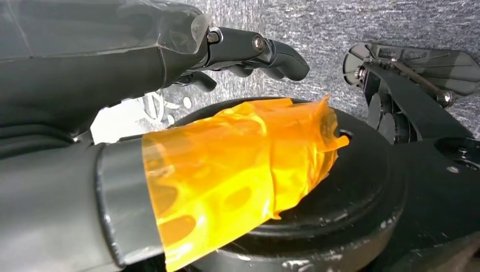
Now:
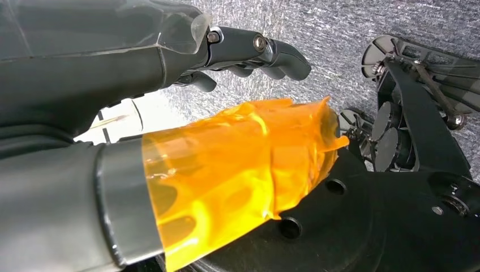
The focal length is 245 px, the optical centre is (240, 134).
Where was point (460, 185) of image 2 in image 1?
[468, 148]
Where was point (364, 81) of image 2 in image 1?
[350, 89]
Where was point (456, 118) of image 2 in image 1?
[445, 96]
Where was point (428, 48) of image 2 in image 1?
[400, 47]
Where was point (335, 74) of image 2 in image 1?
[320, 88]
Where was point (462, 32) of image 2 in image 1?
[427, 27]
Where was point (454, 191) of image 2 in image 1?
[464, 155]
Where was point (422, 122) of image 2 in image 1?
[414, 103]
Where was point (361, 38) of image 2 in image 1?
[337, 51]
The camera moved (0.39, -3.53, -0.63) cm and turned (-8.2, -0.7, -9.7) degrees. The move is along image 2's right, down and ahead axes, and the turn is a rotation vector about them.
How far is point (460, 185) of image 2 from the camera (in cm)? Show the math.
In image 1: (468, 148)
Lens distortion: small
Corrected for the turn = (468, 148) rotated by (8.2, 0.7, 9.7) degrees = (469, 152)
Disparity in y = 152 - 185 = -33 px
Pixels from centre = 152 - 134 = 18 px
Depth = (focal length × move down - pixels from centre × move ahead) / disparity = (245 × (-3.53) - 18 × (-0.63)) / (-33) = (-864.85 - (-11.34)) / (-33) = -853.51 / (-33) = 25.9 cm
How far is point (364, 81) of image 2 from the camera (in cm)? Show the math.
In image 1: (350, 89)
Lens distortion: small
Corrected for the turn = (350, 89) rotated by (8.2, 0.7, 9.7) degrees = (366, 72)
Disparity in y = 72 - 81 = -9 px, too small to triangulate
Estimated depth ≈ 102.7 cm
